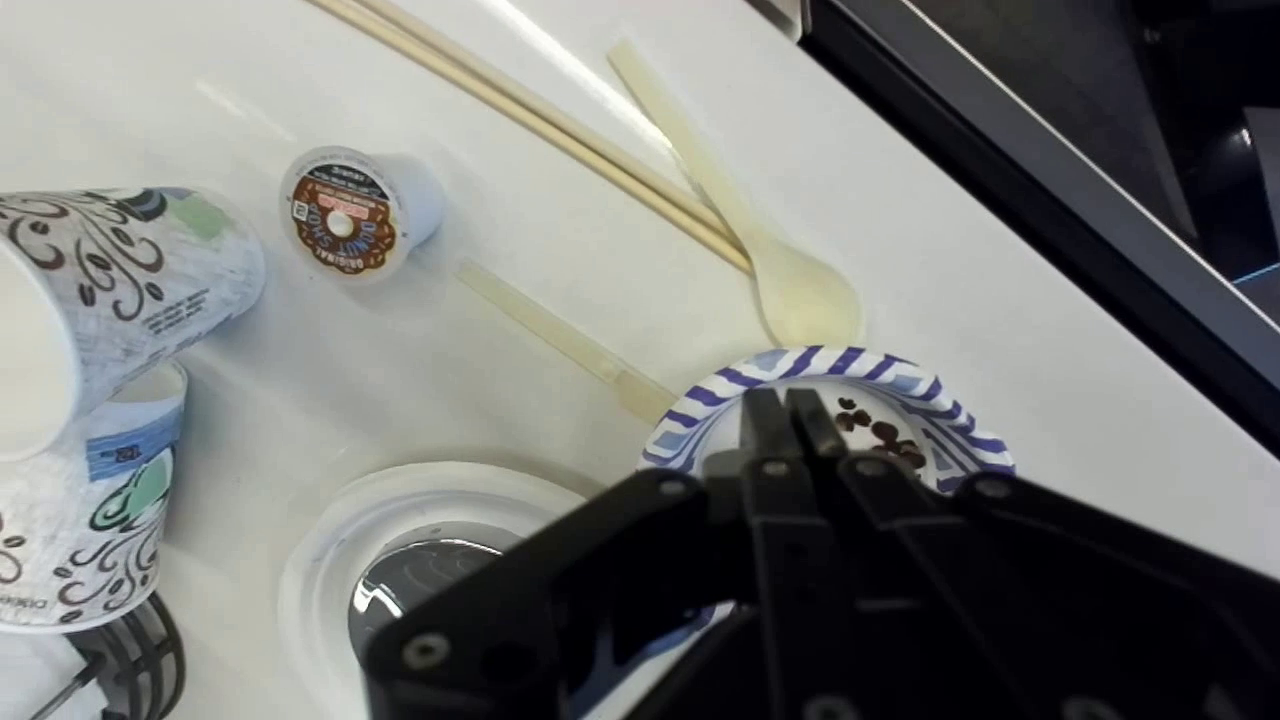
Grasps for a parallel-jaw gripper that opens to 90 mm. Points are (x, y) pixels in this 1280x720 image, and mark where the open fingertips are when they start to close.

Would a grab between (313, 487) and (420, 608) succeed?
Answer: Yes

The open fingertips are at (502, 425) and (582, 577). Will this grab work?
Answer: No

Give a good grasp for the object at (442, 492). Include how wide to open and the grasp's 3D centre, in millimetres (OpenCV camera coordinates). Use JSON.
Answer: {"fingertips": [[315, 480], [432, 606]], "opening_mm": 87, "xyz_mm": [-135, 91, 367]}

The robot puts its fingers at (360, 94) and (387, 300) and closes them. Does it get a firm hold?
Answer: Yes

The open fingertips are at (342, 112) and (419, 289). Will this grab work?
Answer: Yes

